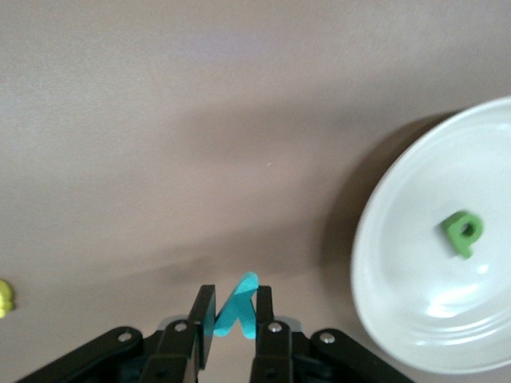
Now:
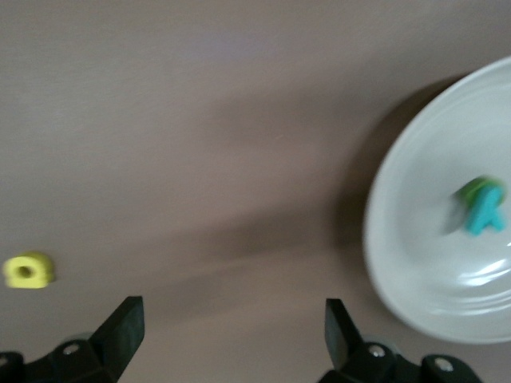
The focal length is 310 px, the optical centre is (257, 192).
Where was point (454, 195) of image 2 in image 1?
[436, 227]
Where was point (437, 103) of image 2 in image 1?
[428, 139]
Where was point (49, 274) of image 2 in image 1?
[7, 302]
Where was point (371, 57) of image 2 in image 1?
[365, 89]
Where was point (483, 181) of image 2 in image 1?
[463, 215]
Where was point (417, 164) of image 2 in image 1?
[403, 196]
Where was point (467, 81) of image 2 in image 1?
[456, 121]
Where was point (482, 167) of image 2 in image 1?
[462, 200]
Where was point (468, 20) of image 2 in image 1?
[455, 61]
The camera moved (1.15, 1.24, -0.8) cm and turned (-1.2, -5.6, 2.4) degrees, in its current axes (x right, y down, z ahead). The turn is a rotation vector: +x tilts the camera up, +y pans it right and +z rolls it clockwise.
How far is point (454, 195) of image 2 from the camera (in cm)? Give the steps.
Same point in image 1: (436, 227)
Lens distortion: small
Without the rotation = (436, 227) rotated by (1.2, 5.6, -2.4) degrees = (480, 214)
Disparity in x = 480 - 454 = 26 px
Pixels from centre = 480 - 257 = 223 px
Depth = (focal length * move right - pixels from centre * move ahead) / disparity = (310 * 1.15 - 223 * (-0.8)) / 26 = (356.5 - (-178.4)) / 26 = 534.9 / 26 = 20.6 cm
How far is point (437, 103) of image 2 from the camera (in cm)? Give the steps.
Same point in image 1: (428, 139)
Lens distortion: small
Without the rotation = (428, 139) rotated by (1.2, 5.6, -2.4) degrees = (468, 121)
Disparity in x = 468 - 437 = 31 px
Pixels from centre = 468 - 257 = 211 px
Depth = (focal length * move right - pixels from centre * move ahead) / disparity = (310 * 1.15 - 211 * (-0.8)) / 31 = (356.5 - (-168.8)) / 31 = 525.3 / 31 = 16.9 cm
